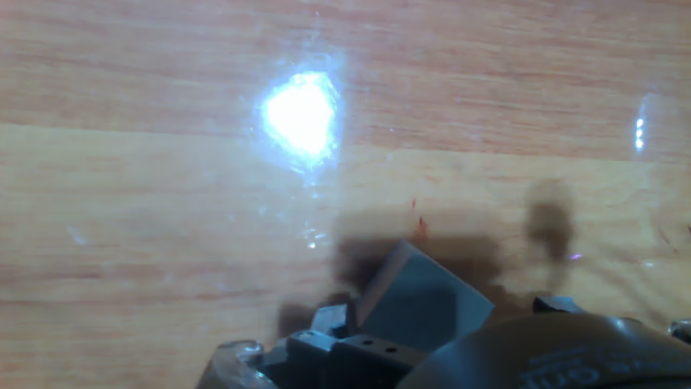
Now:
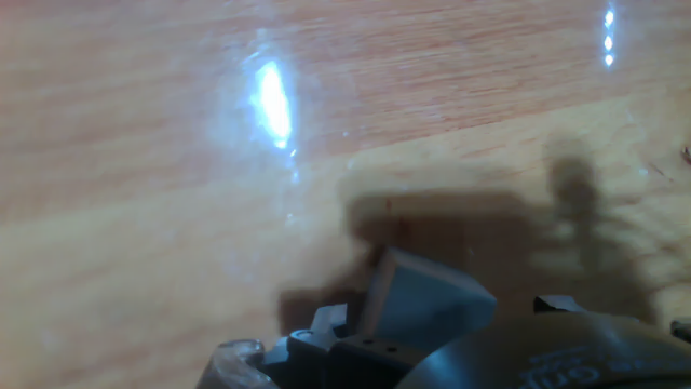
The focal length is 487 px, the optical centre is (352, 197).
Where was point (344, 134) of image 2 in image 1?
[390, 130]
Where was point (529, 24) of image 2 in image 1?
[578, 76]
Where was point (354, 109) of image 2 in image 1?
[405, 110]
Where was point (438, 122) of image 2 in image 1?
[477, 142]
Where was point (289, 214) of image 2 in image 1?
[323, 188]
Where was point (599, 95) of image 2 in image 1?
[626, 156]
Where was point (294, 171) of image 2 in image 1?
[337, 151]
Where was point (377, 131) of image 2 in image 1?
[420, 135]
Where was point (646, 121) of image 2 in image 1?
[663, 190]
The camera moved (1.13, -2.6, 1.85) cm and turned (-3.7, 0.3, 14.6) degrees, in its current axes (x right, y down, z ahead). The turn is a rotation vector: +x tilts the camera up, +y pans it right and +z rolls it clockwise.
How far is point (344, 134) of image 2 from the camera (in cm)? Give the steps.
Same point in image 1: (390, 130)
Lens distortion: small
Without the rotation = (390, 130) rotated by (3.7, -0.3, -14.6) degrees = (366, 91)
Disparity in y = 91 - 134 = -43 px
Pixels from centre = 91 - 197 = -106 px
Depth = (focal length * move down - pixels from centre * move ahead) / disparity = (487 * (-2.6) - (-106) * 1.85) / (-43) = (-1266.2 - (-196.1)) / (-43) = -1070.1 / (-43) = 24.9 cm
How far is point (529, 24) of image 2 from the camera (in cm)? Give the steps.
Same point in image 1: (578, 76)
Lens distortion: small
Without the rotation = (578, 76) rotated by (3.7, -0.3, -14.6) degrees = (537, -12)
Disparity in y = -12 - 24 = -36 px
Pixels from centre = -12 - 197 = -209 px
Depth = (focal length * move down - pixels from centre * move ahead) / disparity = (487 * (-2.6) - (-209) * 1.85) / (-36) = (-1266.2 - (-386.65)) / (-36) = -879.55 / (-36) = 24.4 cm
